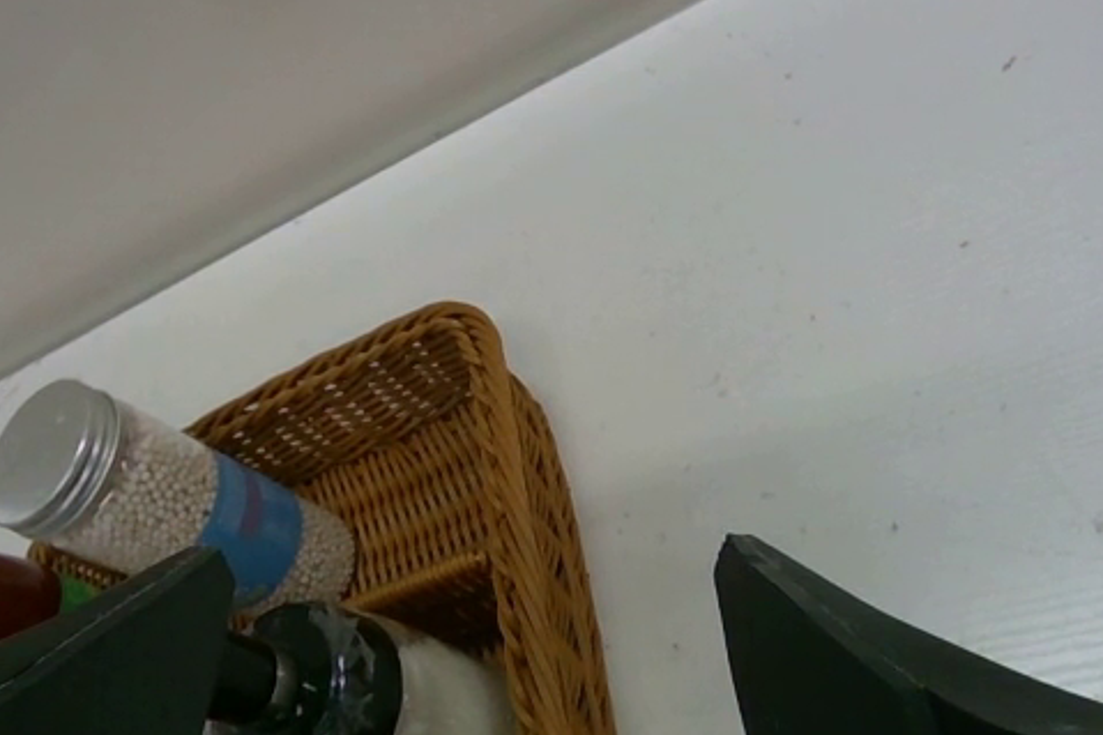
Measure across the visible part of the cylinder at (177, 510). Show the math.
Physical size ≈ 15.3 cm
Endpoints: (0, 437), (348, 580)
Apparent size = √((348 − 0)² + (580 − 437)²) = 376 px
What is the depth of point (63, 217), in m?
0.64
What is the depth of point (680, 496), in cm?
35.9
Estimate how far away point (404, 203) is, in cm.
54.6
